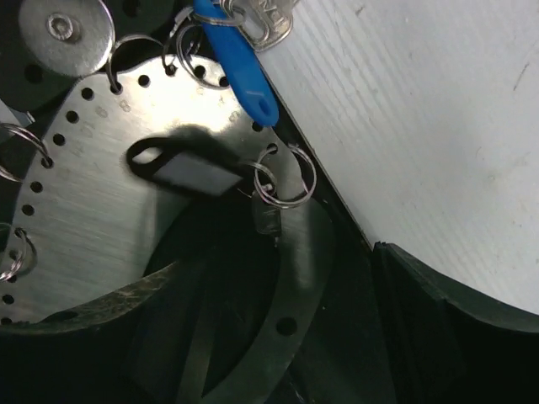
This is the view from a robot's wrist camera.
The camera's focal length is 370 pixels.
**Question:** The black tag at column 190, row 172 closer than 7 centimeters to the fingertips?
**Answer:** yes

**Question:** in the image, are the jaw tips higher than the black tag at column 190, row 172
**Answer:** No.

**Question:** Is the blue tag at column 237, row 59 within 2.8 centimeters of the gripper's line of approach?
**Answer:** no

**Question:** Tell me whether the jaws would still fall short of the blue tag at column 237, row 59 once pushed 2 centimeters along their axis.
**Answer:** yes

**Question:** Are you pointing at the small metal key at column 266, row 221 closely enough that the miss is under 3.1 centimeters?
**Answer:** yes

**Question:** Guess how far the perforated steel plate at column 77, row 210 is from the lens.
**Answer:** About 13.8 centimeters.

